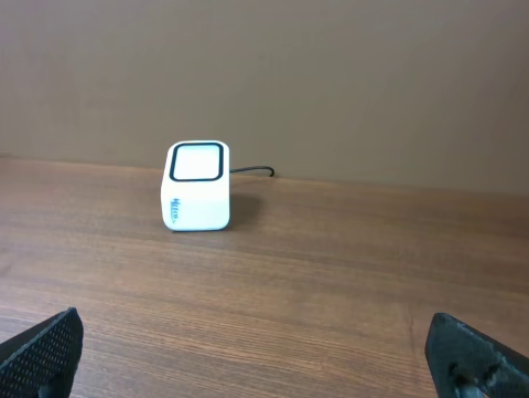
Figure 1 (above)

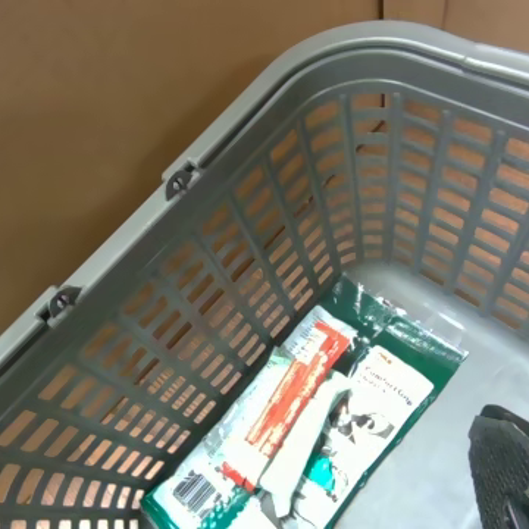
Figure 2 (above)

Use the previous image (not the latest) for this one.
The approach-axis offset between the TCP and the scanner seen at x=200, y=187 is 14 in.
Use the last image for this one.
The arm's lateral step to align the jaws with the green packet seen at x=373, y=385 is 5 in right.
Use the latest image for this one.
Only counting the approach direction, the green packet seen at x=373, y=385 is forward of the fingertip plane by 10 in.
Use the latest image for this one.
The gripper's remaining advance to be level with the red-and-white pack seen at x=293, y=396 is 10 in.
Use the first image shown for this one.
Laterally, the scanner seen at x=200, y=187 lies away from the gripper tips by 3 in left.
